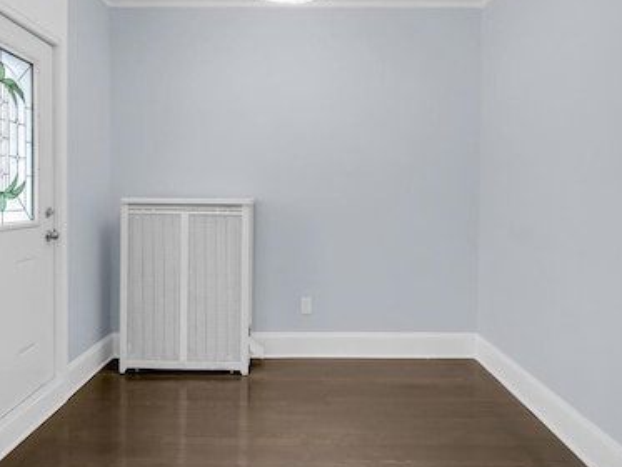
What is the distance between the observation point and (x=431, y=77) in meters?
3.68

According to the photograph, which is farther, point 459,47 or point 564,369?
point 459,47

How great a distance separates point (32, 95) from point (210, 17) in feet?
4.92

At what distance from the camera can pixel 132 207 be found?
130 inches

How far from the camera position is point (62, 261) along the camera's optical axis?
2.83 m

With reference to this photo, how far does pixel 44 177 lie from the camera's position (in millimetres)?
2667

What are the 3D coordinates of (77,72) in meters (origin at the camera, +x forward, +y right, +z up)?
(3.01, -1.44, 0.99)

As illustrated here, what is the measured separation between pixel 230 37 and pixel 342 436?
106 inches

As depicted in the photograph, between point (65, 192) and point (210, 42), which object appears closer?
point (65, 192)

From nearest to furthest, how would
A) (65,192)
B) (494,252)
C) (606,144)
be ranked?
(606,144)
(65,192)
(494,252)

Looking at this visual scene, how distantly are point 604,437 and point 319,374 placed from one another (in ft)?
5.44

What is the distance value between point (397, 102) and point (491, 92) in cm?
63

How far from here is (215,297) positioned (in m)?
3.36

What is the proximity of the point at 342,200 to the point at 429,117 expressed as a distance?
0.87 meters

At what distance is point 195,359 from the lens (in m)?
3.40

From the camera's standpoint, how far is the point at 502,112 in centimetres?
336

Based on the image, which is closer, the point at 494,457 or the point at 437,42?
the point at 494,457

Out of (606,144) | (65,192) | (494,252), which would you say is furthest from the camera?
(494,252)

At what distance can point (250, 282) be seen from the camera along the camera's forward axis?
3605mm

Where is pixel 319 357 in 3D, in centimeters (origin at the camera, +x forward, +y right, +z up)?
(379, 5, -89)

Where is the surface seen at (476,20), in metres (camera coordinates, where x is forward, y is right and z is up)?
(3.68, 1.19, 1.54)

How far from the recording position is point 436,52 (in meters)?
3.67

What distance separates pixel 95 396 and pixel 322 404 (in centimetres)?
133
